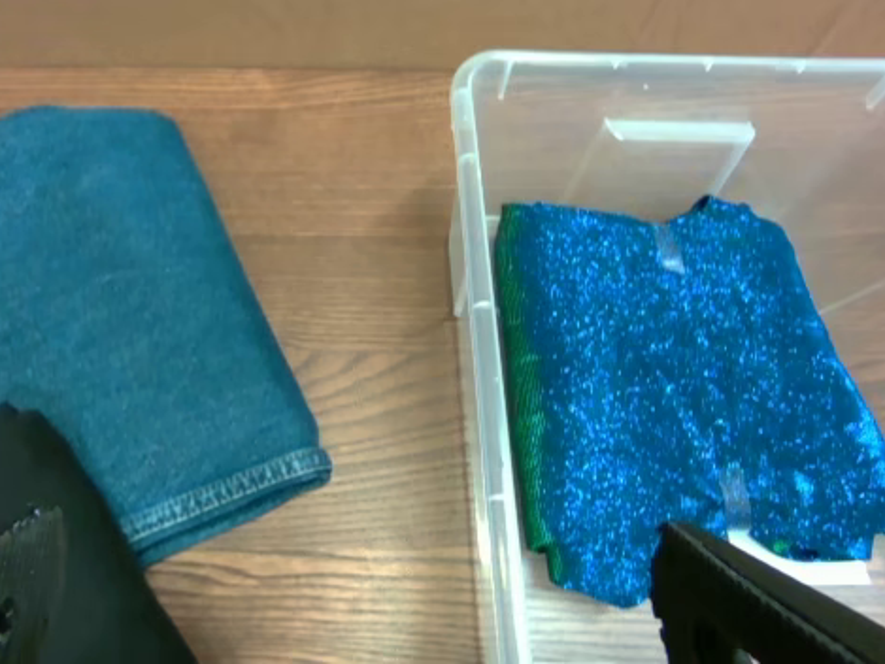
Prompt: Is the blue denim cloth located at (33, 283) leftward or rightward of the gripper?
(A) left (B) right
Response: A

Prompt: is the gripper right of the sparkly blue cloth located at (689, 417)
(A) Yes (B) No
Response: B

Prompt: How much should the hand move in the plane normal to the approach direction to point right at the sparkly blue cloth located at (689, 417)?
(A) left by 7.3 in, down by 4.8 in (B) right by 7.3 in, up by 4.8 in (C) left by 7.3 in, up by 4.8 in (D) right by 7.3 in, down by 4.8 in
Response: D

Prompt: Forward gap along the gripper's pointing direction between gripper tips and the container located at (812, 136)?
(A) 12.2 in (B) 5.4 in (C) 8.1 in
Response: A

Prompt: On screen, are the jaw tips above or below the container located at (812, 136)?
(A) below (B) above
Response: A

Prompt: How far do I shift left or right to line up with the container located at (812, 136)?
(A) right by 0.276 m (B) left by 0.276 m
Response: A

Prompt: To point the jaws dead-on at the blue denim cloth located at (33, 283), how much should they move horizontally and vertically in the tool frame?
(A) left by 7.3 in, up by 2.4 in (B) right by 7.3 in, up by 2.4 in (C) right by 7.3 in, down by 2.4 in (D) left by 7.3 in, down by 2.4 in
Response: D

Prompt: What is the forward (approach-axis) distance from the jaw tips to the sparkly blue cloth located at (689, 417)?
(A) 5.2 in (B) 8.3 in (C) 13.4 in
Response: B

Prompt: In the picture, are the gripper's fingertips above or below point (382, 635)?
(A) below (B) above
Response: B

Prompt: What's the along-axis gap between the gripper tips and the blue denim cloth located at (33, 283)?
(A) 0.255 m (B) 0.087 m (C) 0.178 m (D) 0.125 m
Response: A

